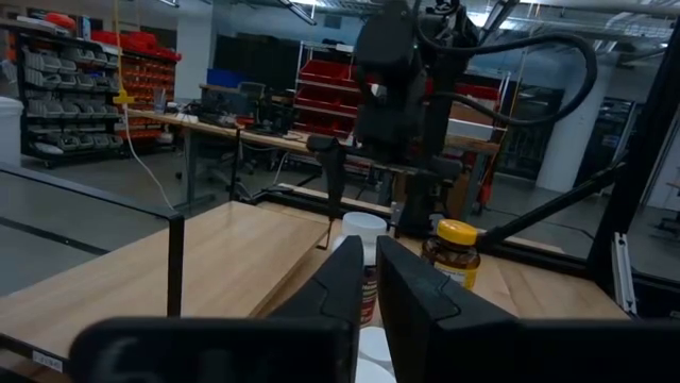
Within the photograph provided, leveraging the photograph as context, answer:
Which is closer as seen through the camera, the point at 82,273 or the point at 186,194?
the point at 82,273

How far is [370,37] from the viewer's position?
1.129 feet

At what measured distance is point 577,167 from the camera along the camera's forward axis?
4.44 m

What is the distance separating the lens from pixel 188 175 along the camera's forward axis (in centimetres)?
284.4

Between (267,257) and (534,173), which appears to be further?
(534,173)

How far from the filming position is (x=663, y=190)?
13.093 ft

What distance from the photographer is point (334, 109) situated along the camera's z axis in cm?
360.5

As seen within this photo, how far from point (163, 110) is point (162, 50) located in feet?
5.96

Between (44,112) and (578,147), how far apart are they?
605.4 cm

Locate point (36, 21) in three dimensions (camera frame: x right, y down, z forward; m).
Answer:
(-2.808, -1.589, 3.135)

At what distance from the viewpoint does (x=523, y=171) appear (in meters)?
4.57

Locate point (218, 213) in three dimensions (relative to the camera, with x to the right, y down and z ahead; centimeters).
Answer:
(-20.7, 3.0, 57.4)

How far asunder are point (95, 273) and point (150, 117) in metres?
2.62

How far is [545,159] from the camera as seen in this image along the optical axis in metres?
4.53

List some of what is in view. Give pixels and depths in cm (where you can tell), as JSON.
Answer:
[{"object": "yellow cap", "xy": [457, 231], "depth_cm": 41.0}, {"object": "wooden tabletop", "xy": [213, 250], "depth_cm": 44.8}, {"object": "white-capped bottle", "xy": [364, 226]}]

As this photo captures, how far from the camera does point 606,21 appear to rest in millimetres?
3877

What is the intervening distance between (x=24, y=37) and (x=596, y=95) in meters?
6.25

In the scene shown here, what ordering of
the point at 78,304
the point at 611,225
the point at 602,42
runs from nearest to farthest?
1. the point at 78,304
2. the point at 611,225
3. the point at 602,42
